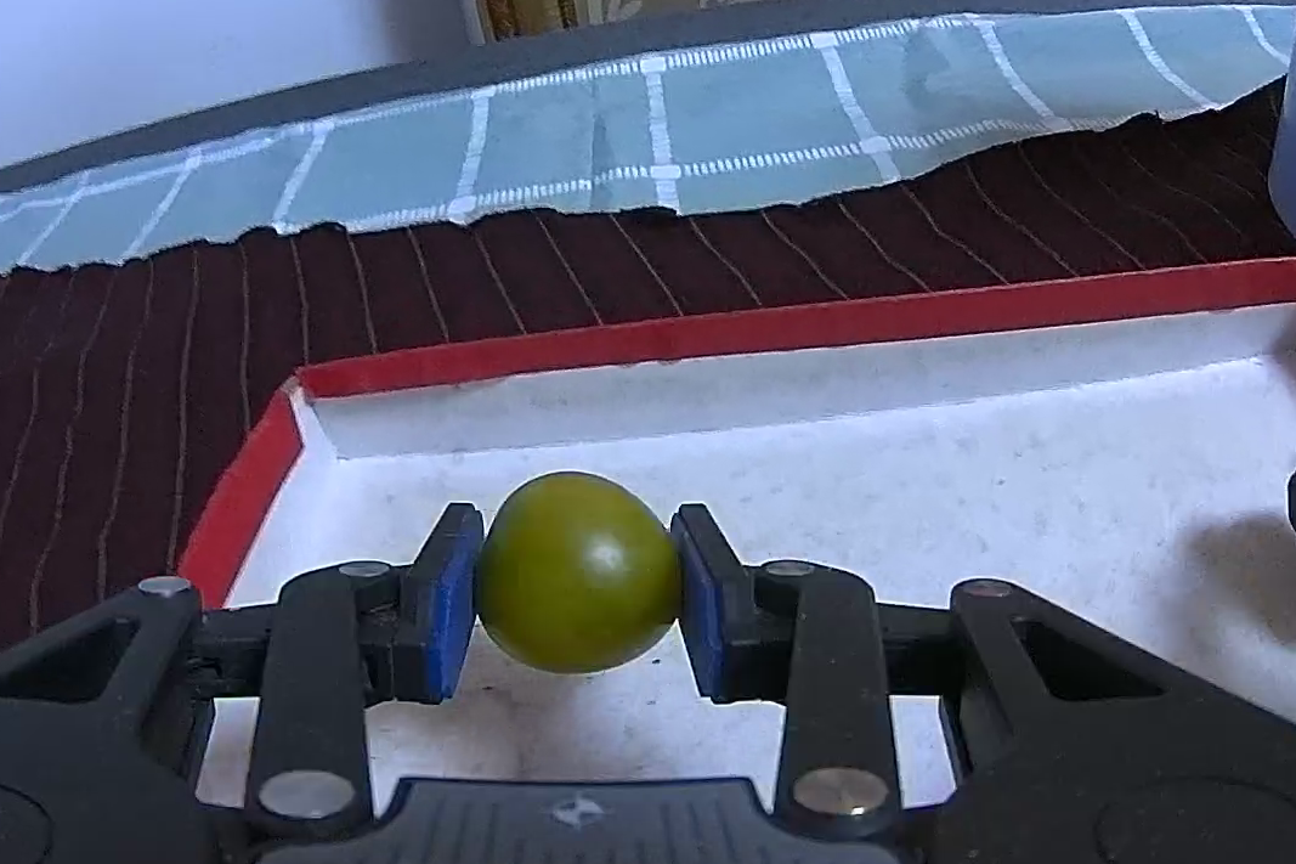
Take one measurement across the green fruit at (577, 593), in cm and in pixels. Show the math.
Real size ≈ 3.1 cm
Endpoints: (577, 473), (577, 672)
Size in the image = 672 - 473 = 199 px
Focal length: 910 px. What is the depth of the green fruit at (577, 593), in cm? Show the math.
Depth = focal length × real size / size in the image = 910 × 3.1 / 199 = 14.2 cm
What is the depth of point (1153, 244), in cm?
27.1
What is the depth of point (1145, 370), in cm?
22.4
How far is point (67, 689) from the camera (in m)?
0.08
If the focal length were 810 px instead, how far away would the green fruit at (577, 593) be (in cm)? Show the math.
Depth = focal length × real size / size in the image = 810 × 3.1 / 199 = 12.6 cm
